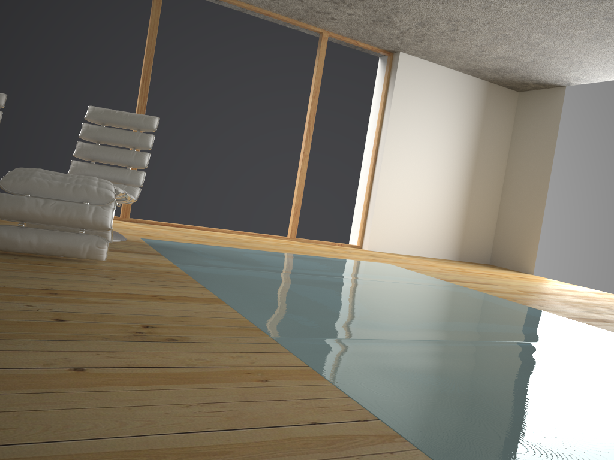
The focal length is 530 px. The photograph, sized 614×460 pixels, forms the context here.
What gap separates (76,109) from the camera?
499 centimetres

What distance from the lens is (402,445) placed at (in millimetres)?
1191

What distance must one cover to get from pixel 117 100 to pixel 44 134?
0.74 metres

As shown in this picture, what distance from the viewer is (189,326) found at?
1.88 m

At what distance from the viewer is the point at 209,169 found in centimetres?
564

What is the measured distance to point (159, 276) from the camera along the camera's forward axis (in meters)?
2.72

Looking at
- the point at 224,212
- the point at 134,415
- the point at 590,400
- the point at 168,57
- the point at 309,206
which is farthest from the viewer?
the point at 309,206

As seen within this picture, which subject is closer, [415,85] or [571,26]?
[571,26]

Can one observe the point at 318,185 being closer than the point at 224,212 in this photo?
No

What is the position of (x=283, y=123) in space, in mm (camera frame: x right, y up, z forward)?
(-267, 1026, 5985)

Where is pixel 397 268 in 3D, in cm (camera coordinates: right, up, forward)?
(85, -51, 495)

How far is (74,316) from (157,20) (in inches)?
165

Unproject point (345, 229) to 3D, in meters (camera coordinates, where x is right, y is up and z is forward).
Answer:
(0.47, -0.18, 6.51)

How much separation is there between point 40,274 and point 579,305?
4.01 m

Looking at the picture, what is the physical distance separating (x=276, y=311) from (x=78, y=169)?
7.97 ft

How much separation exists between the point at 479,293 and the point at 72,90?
4035mm

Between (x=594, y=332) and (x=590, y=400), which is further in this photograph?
(x=594, y=332)

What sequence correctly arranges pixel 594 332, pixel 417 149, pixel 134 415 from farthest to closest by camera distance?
1. pixel 417 149
2. pixel 594 332
3. pixel 134 415

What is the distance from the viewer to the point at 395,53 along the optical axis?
6518 millimetres

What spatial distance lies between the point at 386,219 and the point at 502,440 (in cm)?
533

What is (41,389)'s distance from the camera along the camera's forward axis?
1186 millimetres

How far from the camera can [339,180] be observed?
640 cm

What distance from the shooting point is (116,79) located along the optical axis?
5.13 meters
